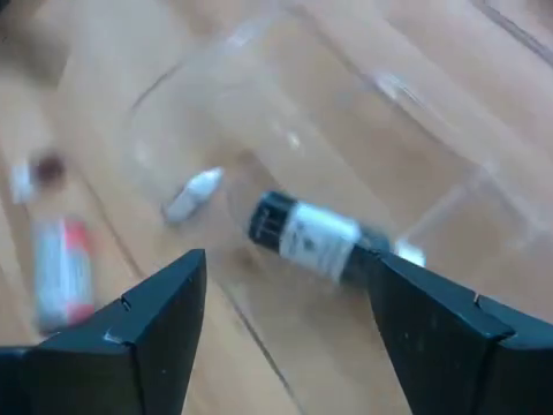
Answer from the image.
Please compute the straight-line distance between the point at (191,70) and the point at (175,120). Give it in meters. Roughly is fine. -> 0.04 m
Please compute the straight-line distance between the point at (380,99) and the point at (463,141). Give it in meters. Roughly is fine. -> 0.06 m
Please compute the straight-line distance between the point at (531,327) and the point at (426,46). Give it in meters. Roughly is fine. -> 0.24 m
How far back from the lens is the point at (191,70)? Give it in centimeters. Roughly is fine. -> 29 cm
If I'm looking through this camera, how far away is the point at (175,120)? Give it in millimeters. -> 282 mm
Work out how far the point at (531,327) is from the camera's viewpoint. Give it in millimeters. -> 64 mm
